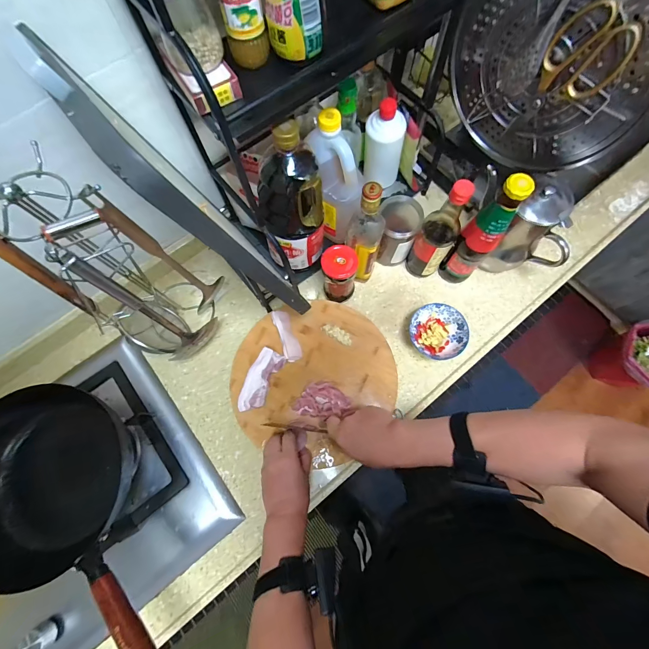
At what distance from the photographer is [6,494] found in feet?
1.734

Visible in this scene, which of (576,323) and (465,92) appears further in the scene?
(576,323)

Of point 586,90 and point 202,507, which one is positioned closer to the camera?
point 586,90

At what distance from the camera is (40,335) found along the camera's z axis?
2.099 ft

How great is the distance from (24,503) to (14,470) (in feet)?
0.191

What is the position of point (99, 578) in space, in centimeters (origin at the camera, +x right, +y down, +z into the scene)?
(-29.9, 33.8, 42.6)

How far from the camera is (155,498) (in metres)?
0.587

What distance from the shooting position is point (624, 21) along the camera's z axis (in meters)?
0.379

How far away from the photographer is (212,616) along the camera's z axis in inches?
48.06

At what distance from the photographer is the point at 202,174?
23.00 inches

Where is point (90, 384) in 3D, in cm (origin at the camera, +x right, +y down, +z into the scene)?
(-45.3, 11.7, 62.1)

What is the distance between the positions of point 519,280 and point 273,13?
0.639 metres

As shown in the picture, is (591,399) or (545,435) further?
(591,399)

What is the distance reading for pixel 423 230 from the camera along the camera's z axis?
581 mm

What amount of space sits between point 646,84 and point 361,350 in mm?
541

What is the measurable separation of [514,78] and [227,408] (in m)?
0.743

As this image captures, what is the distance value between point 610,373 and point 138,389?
2.032 meters

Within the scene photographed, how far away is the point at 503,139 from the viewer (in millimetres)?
589

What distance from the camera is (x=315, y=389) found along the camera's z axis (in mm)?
609

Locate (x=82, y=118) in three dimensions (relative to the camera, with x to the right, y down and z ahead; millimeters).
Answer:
(-183, -156, 242)

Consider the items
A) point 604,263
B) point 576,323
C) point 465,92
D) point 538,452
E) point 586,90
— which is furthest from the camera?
point 576,323

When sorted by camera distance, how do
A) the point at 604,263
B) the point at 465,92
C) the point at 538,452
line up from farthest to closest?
1. the point at 604,263
2. the point at 465,92
3. the point at 538,452

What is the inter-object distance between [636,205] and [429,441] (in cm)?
81.5
